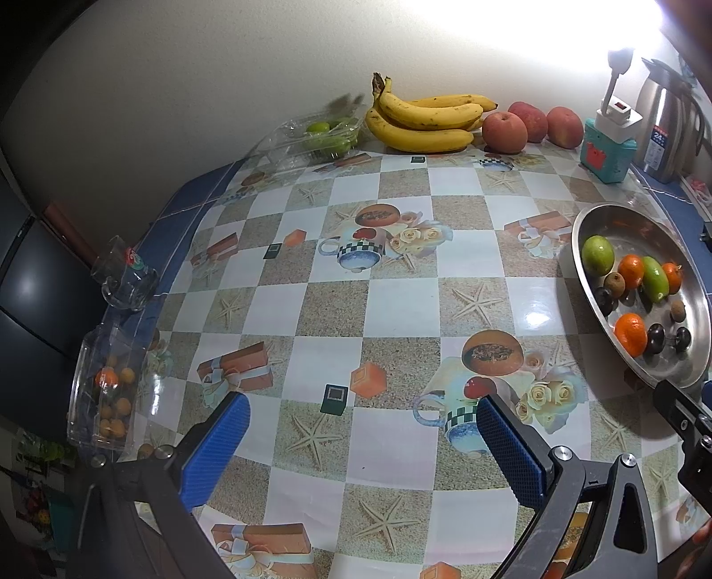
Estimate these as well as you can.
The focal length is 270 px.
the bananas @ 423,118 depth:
319 mm
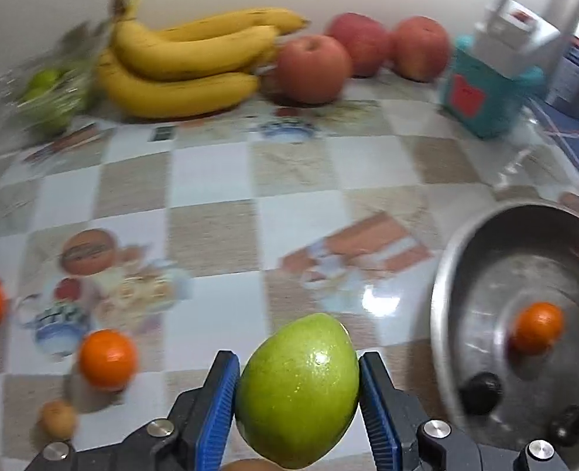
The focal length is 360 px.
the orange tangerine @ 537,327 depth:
177 mm
